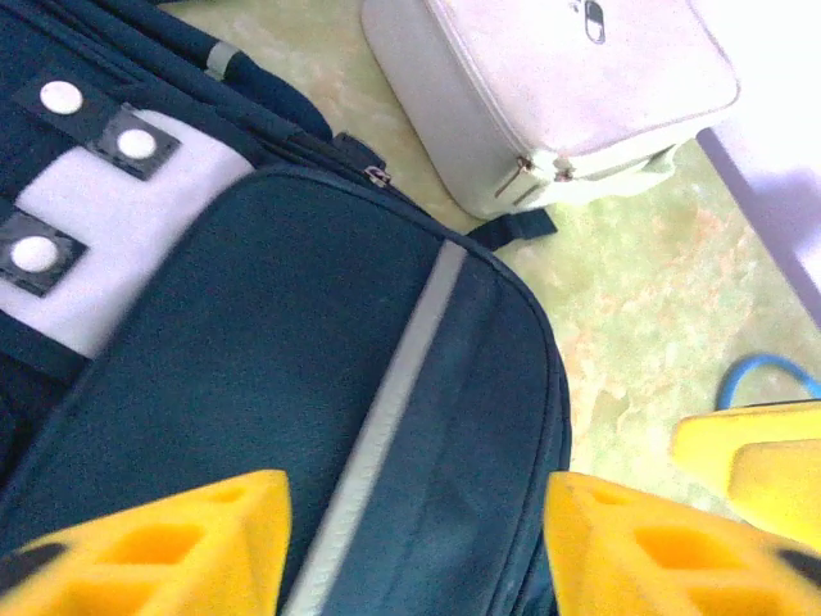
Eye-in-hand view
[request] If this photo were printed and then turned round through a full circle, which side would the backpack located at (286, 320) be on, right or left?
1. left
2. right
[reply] 1. left
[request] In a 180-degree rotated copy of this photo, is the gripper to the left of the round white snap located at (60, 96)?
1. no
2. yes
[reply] 2. yes
